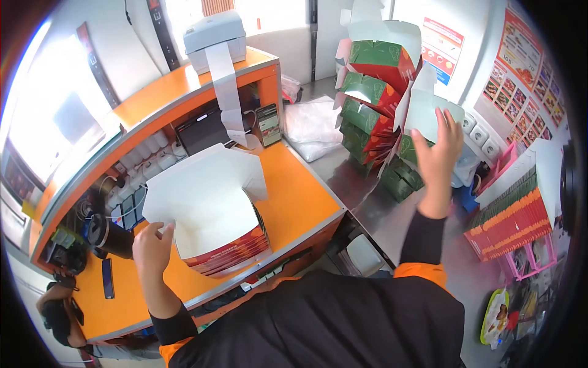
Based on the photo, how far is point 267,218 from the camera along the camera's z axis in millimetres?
545

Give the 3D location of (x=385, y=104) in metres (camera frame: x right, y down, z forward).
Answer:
(0.217, -0.182, 0.347)

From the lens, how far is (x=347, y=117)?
1.538 ft

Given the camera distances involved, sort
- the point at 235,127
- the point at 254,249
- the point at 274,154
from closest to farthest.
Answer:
the point at 254,249, the point at 235,127, the point at 274,154

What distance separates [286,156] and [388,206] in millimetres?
422

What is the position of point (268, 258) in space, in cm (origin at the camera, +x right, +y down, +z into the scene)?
(-5.3, 19.0, 47.8)

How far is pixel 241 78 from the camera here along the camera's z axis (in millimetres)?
439

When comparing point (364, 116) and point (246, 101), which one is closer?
point (364, 116)

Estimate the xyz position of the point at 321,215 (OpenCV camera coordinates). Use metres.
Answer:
(0.117, 0.098, 0.639)

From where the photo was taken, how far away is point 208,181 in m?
0.357

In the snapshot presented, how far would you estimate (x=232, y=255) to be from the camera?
0.348 meters

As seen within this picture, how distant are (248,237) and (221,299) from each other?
1156mm

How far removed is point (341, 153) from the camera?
0.720 meters

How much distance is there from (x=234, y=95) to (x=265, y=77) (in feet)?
0.351

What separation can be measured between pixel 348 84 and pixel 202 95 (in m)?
0.366

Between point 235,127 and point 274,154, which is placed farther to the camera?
point 274,154

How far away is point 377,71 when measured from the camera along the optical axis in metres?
0.309

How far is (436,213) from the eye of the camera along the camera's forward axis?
0.250m

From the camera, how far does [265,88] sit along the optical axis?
0.522 metres

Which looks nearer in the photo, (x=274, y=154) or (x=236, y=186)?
(x=236, y=186)

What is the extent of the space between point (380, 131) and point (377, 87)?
127 mm

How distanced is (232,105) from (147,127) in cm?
25.0

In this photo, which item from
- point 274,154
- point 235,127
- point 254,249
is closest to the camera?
point 254,249
